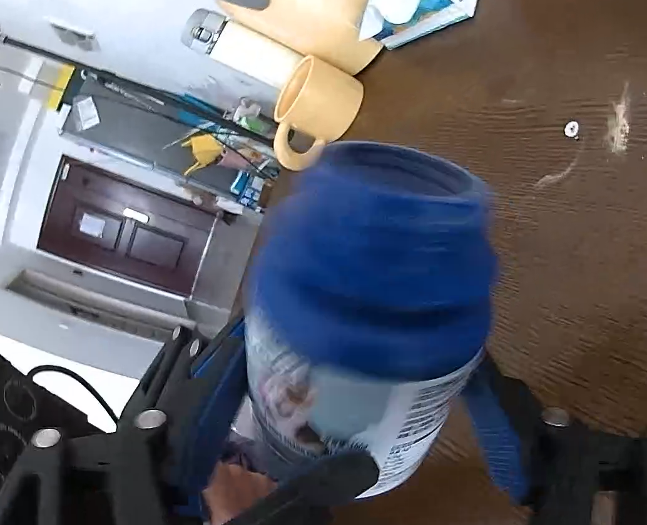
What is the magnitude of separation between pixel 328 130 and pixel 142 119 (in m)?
2.55

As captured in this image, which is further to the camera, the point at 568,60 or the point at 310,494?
the point at 568,60

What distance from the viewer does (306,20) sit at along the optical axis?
389 millimetres

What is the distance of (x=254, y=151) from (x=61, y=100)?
1.74 meters

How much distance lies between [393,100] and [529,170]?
0.21 metres

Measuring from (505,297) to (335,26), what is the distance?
1.210 ft

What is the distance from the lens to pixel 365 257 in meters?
0.08

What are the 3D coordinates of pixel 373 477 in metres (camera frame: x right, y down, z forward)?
(0.011, 0.053, 0.084)

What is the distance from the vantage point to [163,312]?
4141mm

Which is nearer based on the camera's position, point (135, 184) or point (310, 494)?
point (310, 494)

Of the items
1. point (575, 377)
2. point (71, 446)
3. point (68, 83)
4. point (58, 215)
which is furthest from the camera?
point (58, 215)

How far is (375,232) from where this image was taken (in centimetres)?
7.5

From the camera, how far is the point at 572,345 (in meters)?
0.16

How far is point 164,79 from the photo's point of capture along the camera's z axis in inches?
78.09

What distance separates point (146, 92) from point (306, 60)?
622 mm

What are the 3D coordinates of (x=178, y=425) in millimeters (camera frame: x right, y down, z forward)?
(-33, 37, 77)

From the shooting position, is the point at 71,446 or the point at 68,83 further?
the point at 68,83

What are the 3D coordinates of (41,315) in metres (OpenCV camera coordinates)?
(-2.821, 0.565, 3.063)

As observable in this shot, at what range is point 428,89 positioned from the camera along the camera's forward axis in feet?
1.05

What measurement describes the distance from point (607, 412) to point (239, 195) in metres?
2.83

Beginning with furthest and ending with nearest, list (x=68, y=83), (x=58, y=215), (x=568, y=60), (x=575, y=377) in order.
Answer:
1. (x=58, y=215)
2. (x=68, y=83)
3. (x=568, y=60)
4. (x=575, y=377)

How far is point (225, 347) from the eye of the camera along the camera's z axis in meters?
0.11

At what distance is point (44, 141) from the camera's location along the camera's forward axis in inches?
133.25
